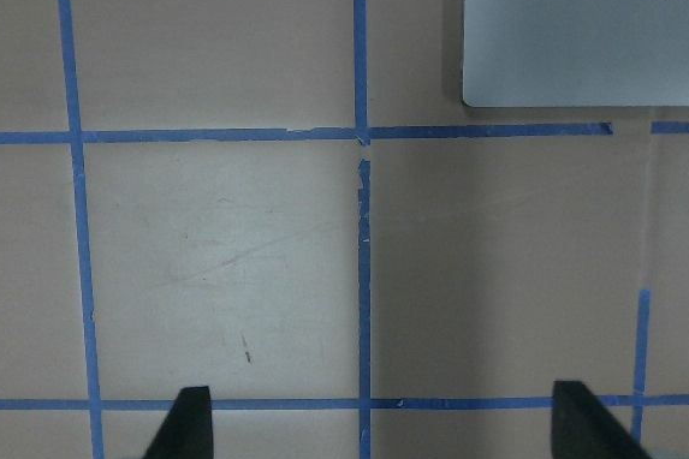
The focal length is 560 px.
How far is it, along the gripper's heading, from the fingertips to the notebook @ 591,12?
~29.4 cm

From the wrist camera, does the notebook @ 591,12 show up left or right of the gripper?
Right

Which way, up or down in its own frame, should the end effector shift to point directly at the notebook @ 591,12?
Up

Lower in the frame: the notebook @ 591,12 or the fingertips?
The fingertips

